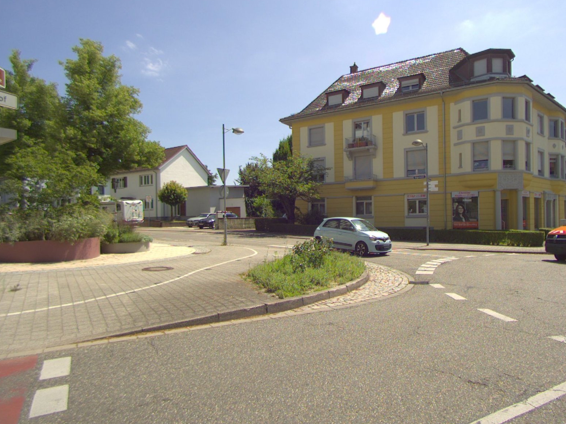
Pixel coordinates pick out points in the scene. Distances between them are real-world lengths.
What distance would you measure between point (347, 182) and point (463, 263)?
19846mm

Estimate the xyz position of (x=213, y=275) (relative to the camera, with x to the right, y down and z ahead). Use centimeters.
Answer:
(-156, 138, 822)

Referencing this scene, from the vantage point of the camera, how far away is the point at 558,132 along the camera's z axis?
104 ft

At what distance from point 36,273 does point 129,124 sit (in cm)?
2059

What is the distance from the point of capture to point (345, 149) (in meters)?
31.2

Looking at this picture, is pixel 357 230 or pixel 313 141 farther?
pixel 313 141

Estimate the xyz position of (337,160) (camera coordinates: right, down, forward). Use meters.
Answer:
(5.00, -4.48, 32.35)

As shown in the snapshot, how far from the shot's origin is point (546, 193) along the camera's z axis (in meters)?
30.0

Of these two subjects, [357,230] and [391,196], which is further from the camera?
[391,196]

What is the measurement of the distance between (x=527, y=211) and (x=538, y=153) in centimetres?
614

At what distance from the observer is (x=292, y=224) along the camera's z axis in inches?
1108

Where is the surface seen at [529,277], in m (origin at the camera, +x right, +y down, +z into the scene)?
(6.09, 1.56, 8.45)

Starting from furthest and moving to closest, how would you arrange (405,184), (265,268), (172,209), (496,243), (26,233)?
(172,209), (405,184), (496,243), (26,233), (265,268)

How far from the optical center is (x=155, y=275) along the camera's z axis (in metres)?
8.05

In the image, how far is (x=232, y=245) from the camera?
628 inches

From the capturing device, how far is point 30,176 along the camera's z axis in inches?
474

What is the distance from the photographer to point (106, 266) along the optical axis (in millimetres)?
9304

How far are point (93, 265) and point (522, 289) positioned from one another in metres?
10.2

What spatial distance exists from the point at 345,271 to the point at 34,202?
956cm

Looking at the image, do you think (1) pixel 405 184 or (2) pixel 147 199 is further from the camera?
(2) pixel 147 199

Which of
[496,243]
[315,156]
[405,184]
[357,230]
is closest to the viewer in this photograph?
[357,230]

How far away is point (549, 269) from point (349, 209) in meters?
22.1

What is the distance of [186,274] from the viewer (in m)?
8.26
